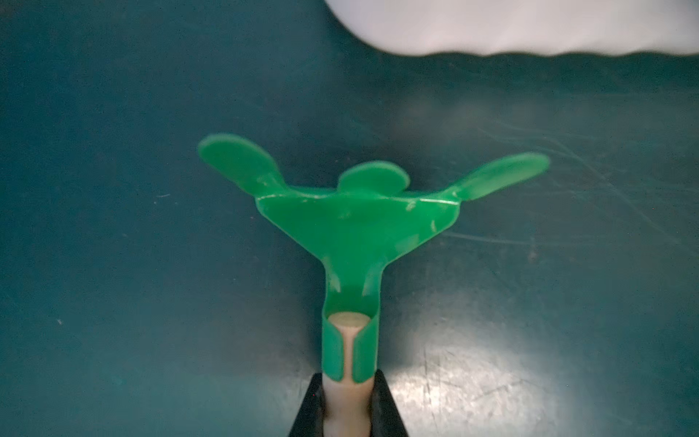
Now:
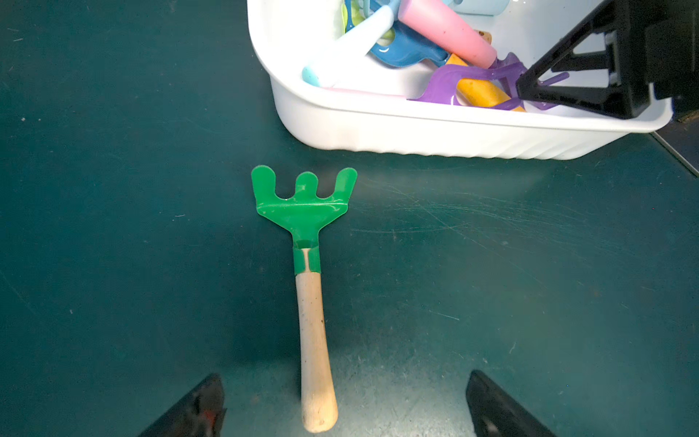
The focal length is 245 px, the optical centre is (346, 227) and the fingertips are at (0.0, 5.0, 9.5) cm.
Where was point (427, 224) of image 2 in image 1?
[618, 230]
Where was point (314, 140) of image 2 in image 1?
[388, 36]
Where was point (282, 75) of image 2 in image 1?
out of view
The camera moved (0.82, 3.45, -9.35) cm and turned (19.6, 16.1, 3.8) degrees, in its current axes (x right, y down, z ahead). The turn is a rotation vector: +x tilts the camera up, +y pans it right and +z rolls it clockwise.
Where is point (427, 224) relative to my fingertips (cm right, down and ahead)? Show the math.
In image 1: (618, 230)
Lens distortion: small
Corrected for the turn = (618, 230) rotated by (-19.6, -16.1, -3.8) degrees = (509, 294)
Shift in x = 509 − 427 = 82 px
Pixels from centre = 509 − 346 = 163 px
Depth = (focal length × move right − pixels from centre × move ahead) / shift = (245 × 0.82 − 163 × (-9.35)) / 82 = (200.9 − (-1524.05)) / 82 = 1724.95 / 82 = 21.0 cm
Right of the camera = (x − centre x) × depth / focal length = (427 − 346) × 21.0 / 245 = 6.9 cm
Down from the camera = (y − centre y) × depth / focal length = (224 − 227) × 21.0 / 245 = -0.3 cm
Offset = (right, down, depth) − fingertips = (6.9, -0.3, 21.0) − (0.0, 5.0, 9.5) = (6.9, -5.3, 11.5) cm
Between the fingers? no
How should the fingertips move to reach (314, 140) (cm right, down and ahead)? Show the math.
In image 1: (388, 36)
Lens distortion: small, but non-square pixels can throw off triangulation
Estimated depth ≈ 17.9 cm
Right of the camera ≈ -2.4 cm
Down from the camera ≈ -6.0 cm
Offset = (right, down, depth) − fingertips = (-2.4, -6.0, 17.9) − (0.0, 5.0, 9.5) = (-2.4, -11.0, 8.4) cm
Between the fingers? no
